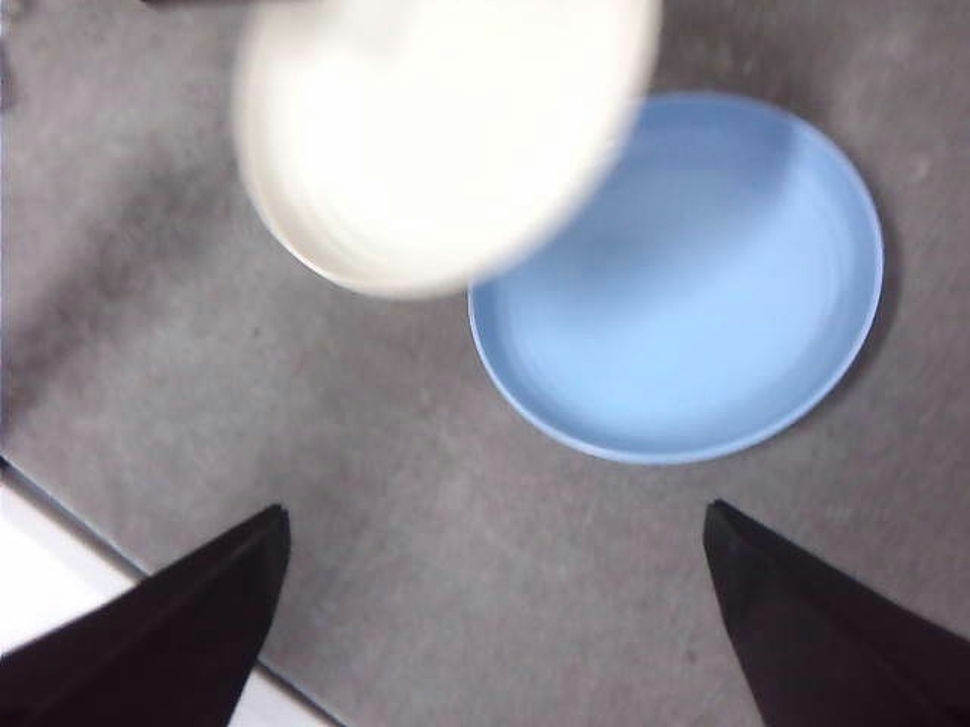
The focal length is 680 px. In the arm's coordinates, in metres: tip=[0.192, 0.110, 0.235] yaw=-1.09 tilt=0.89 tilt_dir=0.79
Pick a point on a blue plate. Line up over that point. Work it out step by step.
Blue plate: at (699, 306)
Where the gripper would land: (667, 631)
Offset right in the picture ≈ 0.034 m
Offset up in the picture ≈ 0.151 m
Picture right, in the arm's axes = (cos(yaw), sin(yaw)) = (cos(-1.09), sin(-1.09)) = (0.462, -0.887)
Picture up, in the arm's axes = (-sin(yaw), cos(yaw)) = (0.887, 0.462)
Move = offset right · picture right + offset up · picture up = 0.034 · (0.462, -0.887) + 0.151 · (0.887, 0.462) = (0.150, 0.040) m
Goal = tip + move = (0.192, 0.110) + (0.150, 0.040) = (0.342, 0.150) m
Distance to move = √(0.150² + 0.040²) = 0.155 m
Lined up already (within 0.02 m)? 0.155 ≥ 0.02, so no
